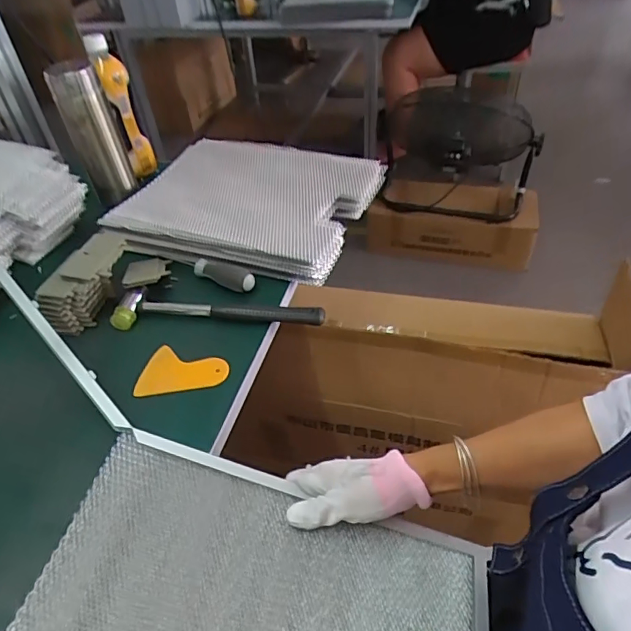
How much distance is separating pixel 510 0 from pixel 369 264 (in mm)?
1104

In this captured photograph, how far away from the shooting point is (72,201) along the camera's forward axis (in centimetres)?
67.6

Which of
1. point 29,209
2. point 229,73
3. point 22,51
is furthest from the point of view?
point 229,73

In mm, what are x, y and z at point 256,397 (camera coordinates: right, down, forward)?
(-89, 123, 736)

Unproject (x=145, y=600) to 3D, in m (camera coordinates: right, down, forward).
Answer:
(-0.126, 0.210, 0.361)

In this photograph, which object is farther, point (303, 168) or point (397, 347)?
point (303, 168)

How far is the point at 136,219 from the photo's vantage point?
66.7 cm

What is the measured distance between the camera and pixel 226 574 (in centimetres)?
38.7

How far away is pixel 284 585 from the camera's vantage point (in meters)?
0.390

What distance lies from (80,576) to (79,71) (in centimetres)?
62.5

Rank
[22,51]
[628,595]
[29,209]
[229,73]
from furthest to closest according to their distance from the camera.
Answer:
[229,73] > [22,51] > [29,209] > [628,595]

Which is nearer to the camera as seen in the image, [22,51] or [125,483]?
[125,483]

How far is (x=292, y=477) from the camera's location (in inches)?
17.49

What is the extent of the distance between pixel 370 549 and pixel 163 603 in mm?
172

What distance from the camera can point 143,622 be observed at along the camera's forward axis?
1.147 ft

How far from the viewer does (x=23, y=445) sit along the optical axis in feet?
1.492

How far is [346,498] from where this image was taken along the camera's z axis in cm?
40.3

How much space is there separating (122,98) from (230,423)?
0.565m

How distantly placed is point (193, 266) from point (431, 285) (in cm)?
139.7

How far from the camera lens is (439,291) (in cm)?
192.2

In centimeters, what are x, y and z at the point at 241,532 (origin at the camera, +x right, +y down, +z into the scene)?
(-6.2, 18.3, 41.1)

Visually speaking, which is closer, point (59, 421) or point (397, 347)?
point (59, 421)

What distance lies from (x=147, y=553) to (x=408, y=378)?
0.381 metres
